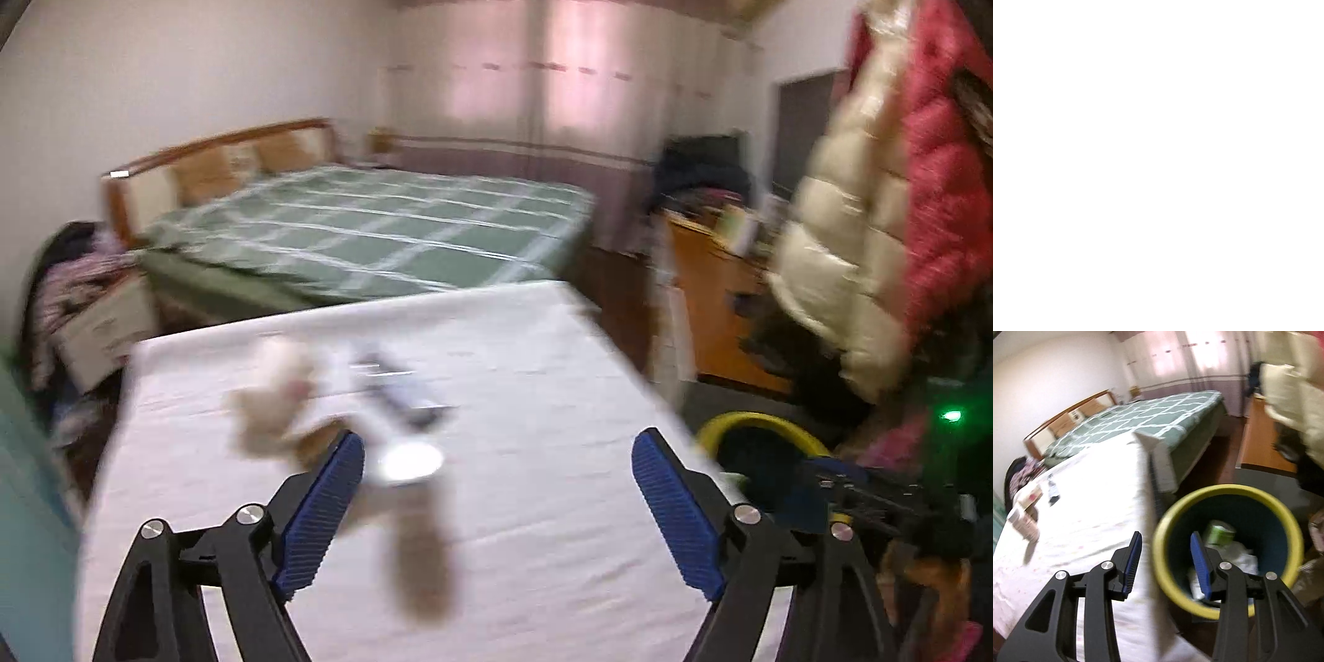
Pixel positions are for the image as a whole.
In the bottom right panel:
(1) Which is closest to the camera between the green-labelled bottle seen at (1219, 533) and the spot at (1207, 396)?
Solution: green-labelled bottle seen at (1219, 533)
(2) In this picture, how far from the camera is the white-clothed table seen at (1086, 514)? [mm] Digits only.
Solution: 274
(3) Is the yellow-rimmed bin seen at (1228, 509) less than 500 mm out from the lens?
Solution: yes
